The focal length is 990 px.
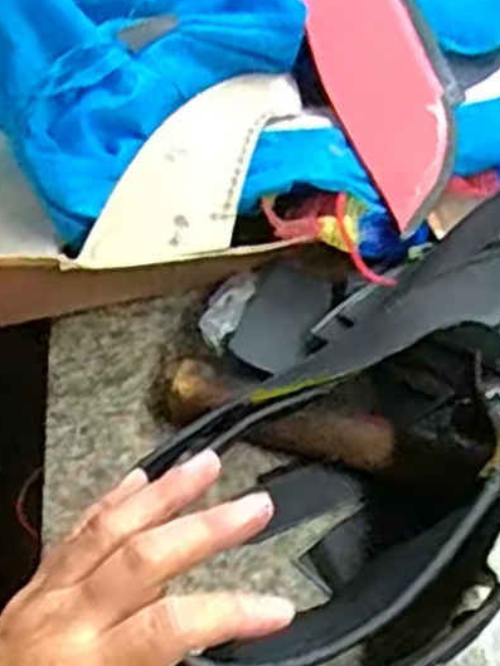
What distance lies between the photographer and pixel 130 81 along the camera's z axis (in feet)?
1.713

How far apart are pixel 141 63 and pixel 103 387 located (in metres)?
0.172

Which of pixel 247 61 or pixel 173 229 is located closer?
pixel 173 229

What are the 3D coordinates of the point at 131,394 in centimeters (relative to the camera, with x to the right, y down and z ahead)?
(-6.4, 3.3, 53.3)

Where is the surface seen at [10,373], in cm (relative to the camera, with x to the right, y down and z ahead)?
(-17.6, 3.0, 72.8)

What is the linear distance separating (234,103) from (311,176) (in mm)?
76

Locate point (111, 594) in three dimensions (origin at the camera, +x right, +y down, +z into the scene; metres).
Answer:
(-0.047, 0.089, 0.332)

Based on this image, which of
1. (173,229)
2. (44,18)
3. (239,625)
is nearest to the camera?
(239,625)

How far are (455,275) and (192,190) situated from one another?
0.461ft

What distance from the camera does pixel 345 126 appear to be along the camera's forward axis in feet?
1.767

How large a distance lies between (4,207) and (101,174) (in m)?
0.078

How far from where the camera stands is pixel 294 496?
1.643 feet

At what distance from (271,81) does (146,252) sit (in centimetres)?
14.0

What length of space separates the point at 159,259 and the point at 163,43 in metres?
0.128

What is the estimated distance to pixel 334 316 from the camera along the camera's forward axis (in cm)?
51.9

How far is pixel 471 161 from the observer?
1.754 ft

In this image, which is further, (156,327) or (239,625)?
(156,327)

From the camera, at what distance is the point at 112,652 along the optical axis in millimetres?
317

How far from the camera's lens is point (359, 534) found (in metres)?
0.500

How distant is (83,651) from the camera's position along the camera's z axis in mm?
320

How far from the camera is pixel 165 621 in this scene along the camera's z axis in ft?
1.045

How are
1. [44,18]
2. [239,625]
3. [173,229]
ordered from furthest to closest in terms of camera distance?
1. [44,18]
2. [173,229]
3. [239,625]
